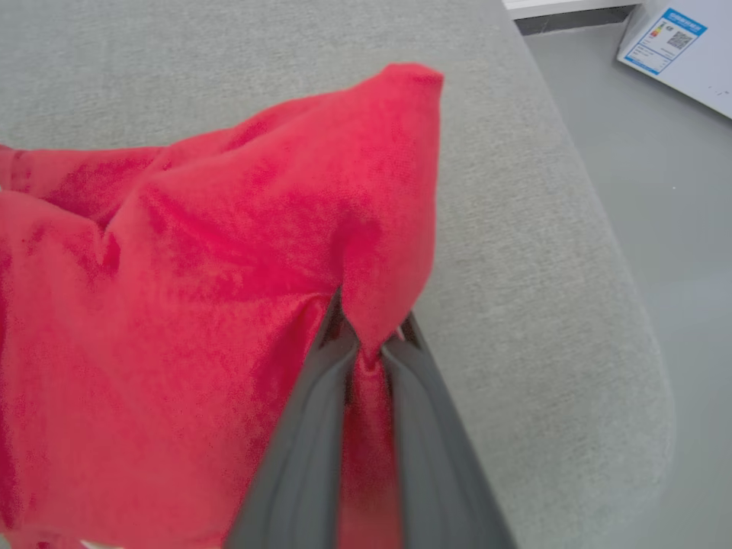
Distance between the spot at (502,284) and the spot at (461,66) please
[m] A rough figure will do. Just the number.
0.13

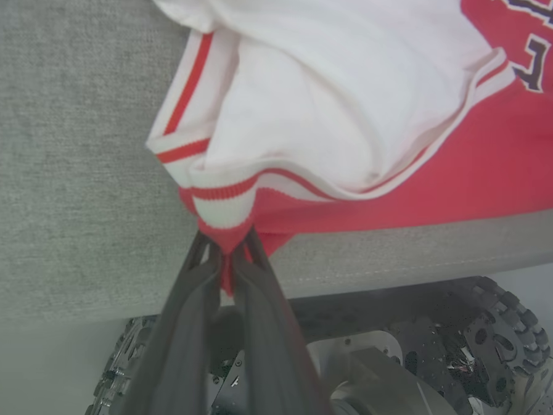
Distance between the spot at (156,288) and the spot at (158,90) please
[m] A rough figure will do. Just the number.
0.08

